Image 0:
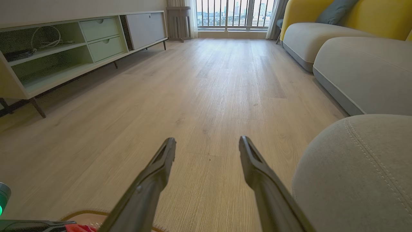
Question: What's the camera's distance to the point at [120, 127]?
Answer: 0.89m

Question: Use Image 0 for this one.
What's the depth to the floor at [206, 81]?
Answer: 1.43m

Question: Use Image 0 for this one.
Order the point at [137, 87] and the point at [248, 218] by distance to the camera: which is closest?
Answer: the point at [248, 218]

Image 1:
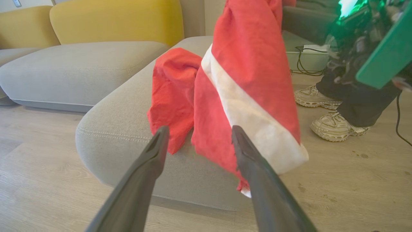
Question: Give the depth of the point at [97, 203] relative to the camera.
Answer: 0.60m

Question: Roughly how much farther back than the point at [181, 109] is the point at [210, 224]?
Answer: 0.19m

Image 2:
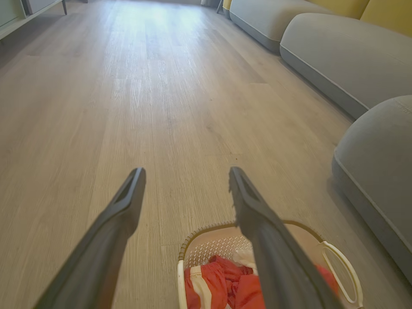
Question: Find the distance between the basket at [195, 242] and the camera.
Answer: 0.41m

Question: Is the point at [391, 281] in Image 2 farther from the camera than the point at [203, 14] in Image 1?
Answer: no

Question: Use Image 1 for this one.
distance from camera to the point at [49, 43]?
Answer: 1.42m

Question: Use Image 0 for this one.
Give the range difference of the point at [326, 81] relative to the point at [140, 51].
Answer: -1.39m

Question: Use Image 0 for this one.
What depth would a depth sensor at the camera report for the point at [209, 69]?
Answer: 1.69m

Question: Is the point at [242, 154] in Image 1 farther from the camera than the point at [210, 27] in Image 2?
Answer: no

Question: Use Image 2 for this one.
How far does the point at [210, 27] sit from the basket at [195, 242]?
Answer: 2.36m

